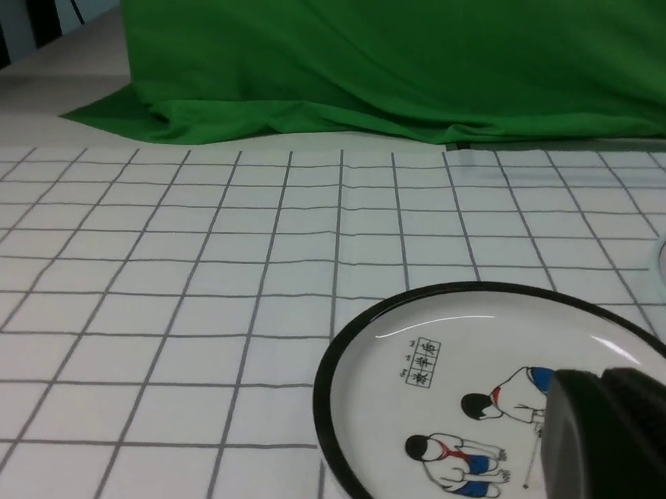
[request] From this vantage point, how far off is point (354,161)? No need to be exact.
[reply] About 0.57 metres.
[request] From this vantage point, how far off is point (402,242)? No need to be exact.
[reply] About 0.45 metres.
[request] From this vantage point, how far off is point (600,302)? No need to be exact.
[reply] About 0.39 metres.
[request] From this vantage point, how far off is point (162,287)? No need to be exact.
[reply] About 0.40 metres.
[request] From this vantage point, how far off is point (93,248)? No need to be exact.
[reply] About 0.44 metres.
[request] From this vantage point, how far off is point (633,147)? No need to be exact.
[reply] About 0.59 metres.
